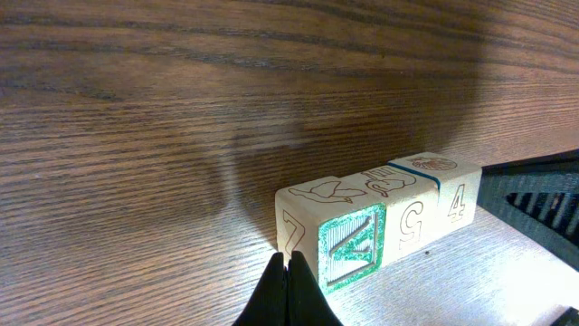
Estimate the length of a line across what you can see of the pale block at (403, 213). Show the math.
Real size: about 3.8 cm
Opposite edges: (381, 167), (420, 248)
Size in the image = sqrt((420 - 381)^2 + (248 - 167)^2) = 90 px
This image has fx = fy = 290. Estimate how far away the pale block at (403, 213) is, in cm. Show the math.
Depth = focal length * real size / size in the image = 290 * 3.8 / 90 = 12.2 cm
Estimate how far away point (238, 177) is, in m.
0.11
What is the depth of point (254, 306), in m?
0.06
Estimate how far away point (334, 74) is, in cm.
11.9
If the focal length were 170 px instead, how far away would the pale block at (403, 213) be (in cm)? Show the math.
Depth = focal length * real size / size in the image = 170 * 3.8 / 90 = 7.2 cm
